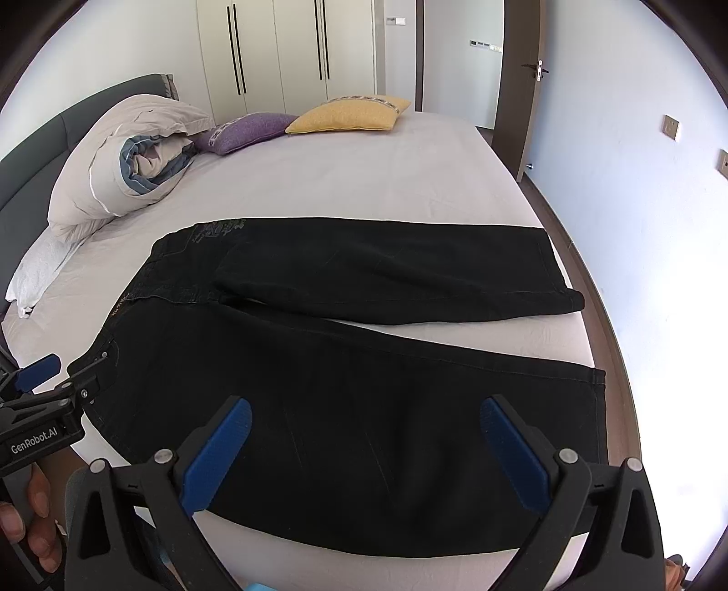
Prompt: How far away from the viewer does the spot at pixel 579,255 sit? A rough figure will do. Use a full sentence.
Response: The photo places the spot at pixel 579,255 at a depth of 130 cm.

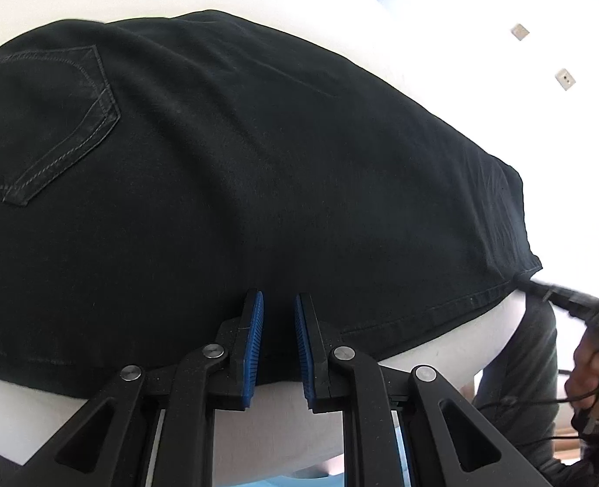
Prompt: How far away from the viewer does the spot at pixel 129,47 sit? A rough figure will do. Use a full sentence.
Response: The photo places the spot at pixel 129,47 at a depth of 10 cm.

